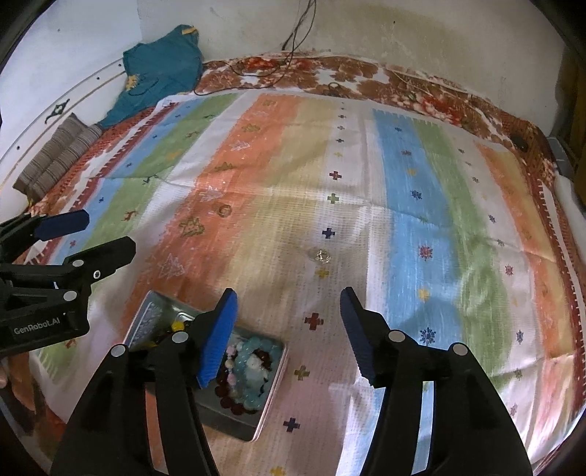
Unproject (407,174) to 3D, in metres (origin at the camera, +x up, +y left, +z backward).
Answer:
(0.117, -0.208, -0.357)

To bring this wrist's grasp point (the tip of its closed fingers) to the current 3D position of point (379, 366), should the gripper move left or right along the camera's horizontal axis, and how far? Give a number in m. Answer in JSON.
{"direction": "right", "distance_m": 0.030}

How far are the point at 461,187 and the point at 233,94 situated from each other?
2.122 ft

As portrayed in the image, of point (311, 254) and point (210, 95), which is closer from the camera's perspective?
point (311, 254)

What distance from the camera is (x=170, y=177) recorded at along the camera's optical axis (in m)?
0.36

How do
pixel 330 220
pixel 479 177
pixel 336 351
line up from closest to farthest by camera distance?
pixel 336 351
pixel 330 220
pixel 479 177

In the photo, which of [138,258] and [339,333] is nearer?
[339,333]

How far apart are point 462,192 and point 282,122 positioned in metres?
0.41

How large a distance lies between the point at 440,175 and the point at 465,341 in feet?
1.02

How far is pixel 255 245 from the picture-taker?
0.28m

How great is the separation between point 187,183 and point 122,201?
5.72 inches

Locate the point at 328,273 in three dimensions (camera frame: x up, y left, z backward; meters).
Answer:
(-0.039, -0.042, -0.258)

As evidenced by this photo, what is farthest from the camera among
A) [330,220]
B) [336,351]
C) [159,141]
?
[159,141]

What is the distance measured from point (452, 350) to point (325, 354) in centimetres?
16.1

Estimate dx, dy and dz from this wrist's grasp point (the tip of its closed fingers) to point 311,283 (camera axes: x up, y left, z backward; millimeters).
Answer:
(-13, -21, -124)

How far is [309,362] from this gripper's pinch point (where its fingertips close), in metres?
0.11

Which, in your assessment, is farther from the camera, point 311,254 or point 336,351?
point 311,254

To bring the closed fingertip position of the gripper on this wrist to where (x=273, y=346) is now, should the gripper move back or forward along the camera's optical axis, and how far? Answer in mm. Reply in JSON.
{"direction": "forward", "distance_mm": 44}

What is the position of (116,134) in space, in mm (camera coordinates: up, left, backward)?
(346, 582, -513)

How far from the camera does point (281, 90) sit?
22.46 inches

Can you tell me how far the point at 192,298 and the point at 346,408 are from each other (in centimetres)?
20.8

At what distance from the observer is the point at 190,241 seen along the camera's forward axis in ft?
0.94

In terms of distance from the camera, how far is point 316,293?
246mm

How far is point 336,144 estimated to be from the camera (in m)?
0.40

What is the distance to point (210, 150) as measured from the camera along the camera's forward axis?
15.76 inches

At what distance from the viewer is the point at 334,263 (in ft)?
0.87

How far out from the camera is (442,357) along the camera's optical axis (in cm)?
6.2
